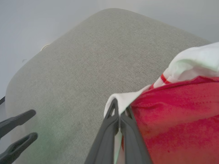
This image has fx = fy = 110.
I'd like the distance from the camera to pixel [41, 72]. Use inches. 13.8 inches
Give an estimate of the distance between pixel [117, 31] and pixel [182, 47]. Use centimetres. 18.1 centimetres
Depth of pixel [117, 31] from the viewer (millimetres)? 329 millimetres
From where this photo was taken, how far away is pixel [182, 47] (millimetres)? 226 millimetres
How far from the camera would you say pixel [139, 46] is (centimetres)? 26.2 centimetres
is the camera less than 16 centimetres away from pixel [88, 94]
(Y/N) N
